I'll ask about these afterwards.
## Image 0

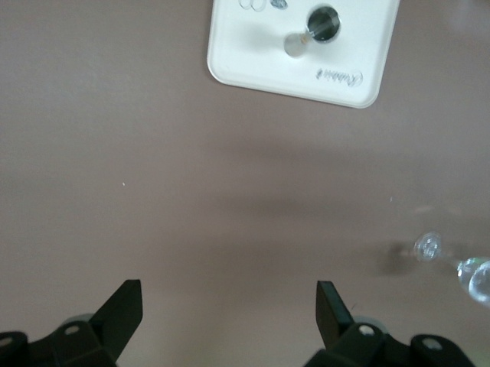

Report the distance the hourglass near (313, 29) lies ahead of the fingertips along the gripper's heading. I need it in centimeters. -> 24.7
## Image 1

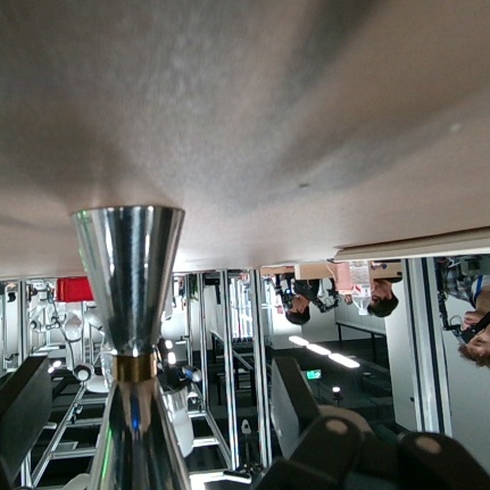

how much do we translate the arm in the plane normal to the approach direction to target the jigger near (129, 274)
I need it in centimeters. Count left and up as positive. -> +0.9, +4.7
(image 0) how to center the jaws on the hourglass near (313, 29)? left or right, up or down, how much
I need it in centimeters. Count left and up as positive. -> -9.7, +24.9
